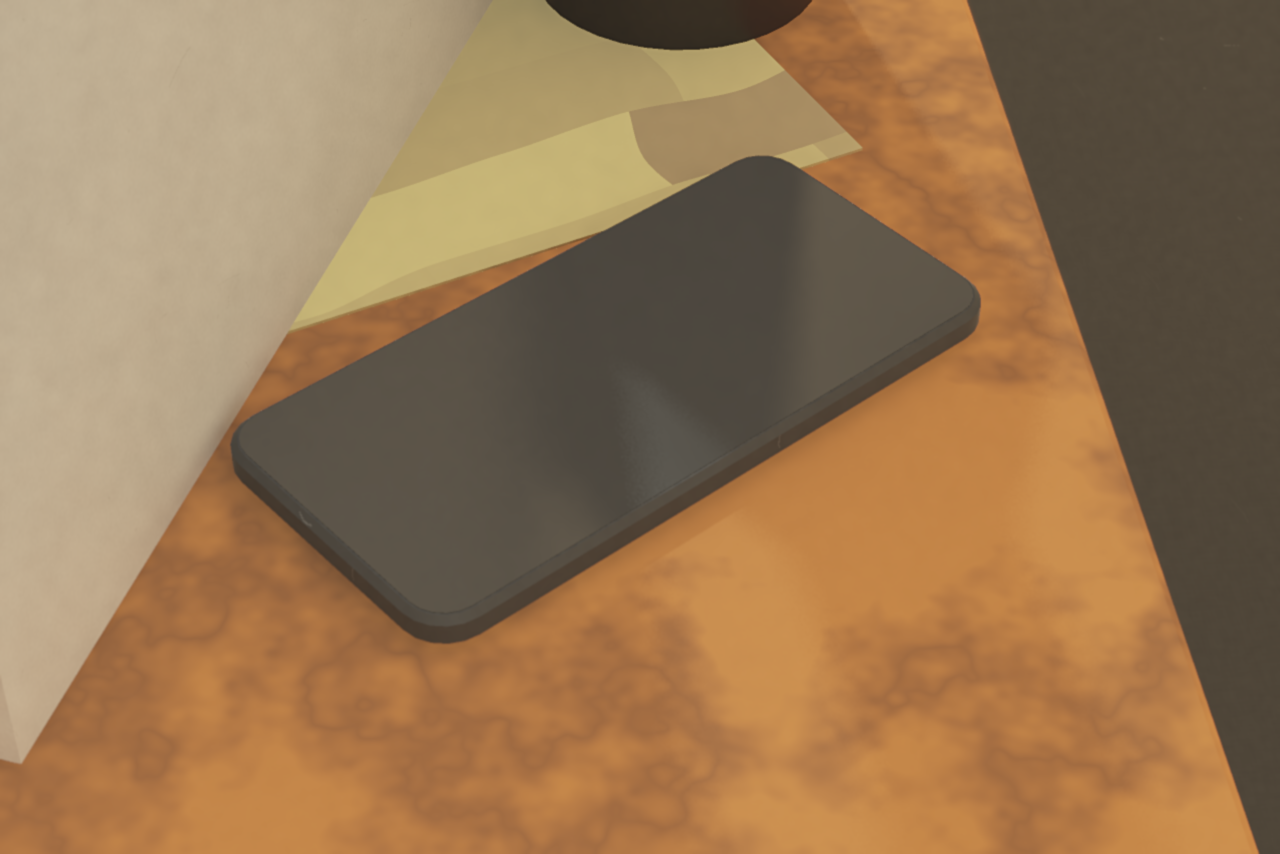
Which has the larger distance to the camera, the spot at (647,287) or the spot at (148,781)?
the spot at (647,287)
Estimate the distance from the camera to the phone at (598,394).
approximately 0.544 meters
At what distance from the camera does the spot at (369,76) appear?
approximately 0.590 meters
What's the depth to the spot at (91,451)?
approximately 0.481 meters
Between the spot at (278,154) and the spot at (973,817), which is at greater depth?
the spot at (278,154)
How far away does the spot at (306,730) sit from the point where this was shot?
approximately 0.487 meters
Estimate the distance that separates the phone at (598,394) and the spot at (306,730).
approximately 0.102 meters
